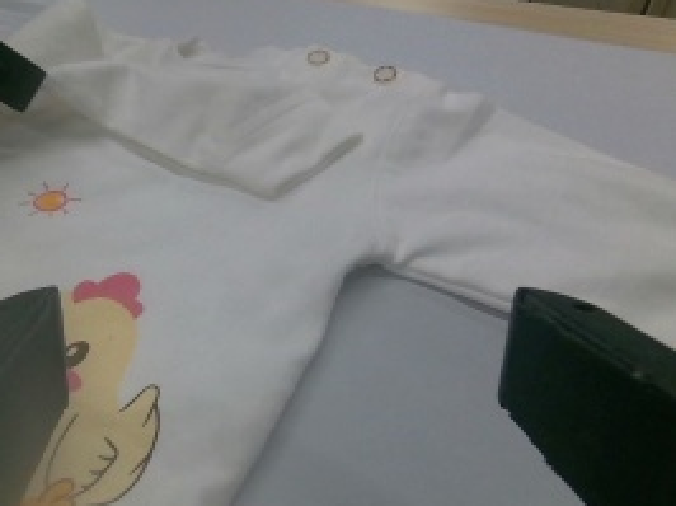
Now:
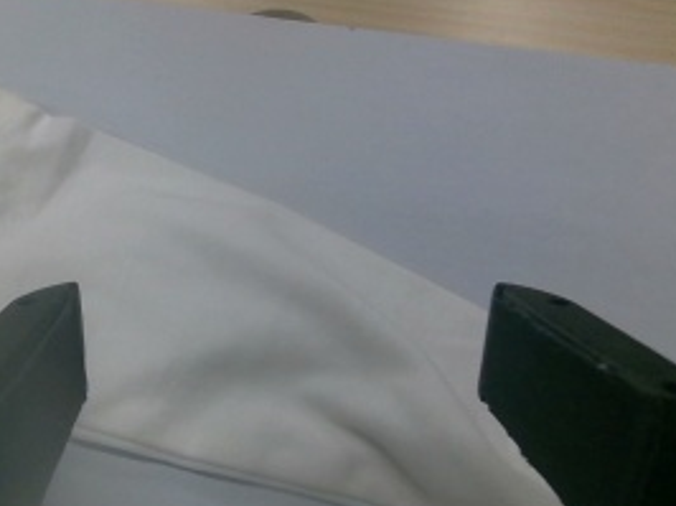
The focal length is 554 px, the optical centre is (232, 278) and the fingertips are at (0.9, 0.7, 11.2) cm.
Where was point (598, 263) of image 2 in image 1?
out of view
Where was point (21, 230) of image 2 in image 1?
[437, 169]
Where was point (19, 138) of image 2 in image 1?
[434, 102]
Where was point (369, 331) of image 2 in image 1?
out of view
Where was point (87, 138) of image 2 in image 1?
[490, 112]
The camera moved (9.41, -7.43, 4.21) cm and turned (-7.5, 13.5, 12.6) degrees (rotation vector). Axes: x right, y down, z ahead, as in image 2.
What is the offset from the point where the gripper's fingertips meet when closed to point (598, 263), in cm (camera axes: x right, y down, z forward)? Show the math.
Same point in image 1: out of view, so can't triangulate
Estimated depth ≈ 18.2 cm
Right of the camera = (x - centre x) · depth / focal length = (598 - 232) · 18.2 / 554 = 12.0 cm
Down from the camera = (y - centre y) · depth / focal length = (263 - 278) · 18.2 / 554 = -0.5 cm
Offset = (right, down, depth) - fingertips = (12.0, -0.5, 18.2) - (0.9, 0.7, 11.2) = (11.1, -1.2, 7.0) cm
If I closed now, would that point be between the fingertips? no
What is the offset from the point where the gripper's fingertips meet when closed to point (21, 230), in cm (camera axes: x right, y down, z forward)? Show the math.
Same point in image 1: (437, 169)
Lens distortion: small
Corrected for the turn = (437, 169) rotated by (7.5, -13.5, -12.6) degrees = (268, 71)
Disparity in x = 268 - 21 = 247 px
Pixels from centre = 268 - 232 = 36 px
Depth = (focal length · move right - pixels from centre · move ahead) / disparity = (554 · 9.41 - 36 · 4.21) / 247 = (5213.14 - 151.56) / 247 = 5061.58 / 247 = 20.5 cm
Right of the camera = (x - centre x) · depth / focal length = (21 - 232) · 20.5 / 554 = -7.8 cm
Down from the camera = (y - centre y) · depth / focal length = (230 - 278) · 20.5 / 554 = -1.8 cm
Offset = (right, down, depth) - fingertips = (-7.8, -1.8, 20.5) - (0.9, 0.7, 11.2) = (-8.7, -2.5, 9.3) cm
If I closed now, would that point be between the fingertips? no
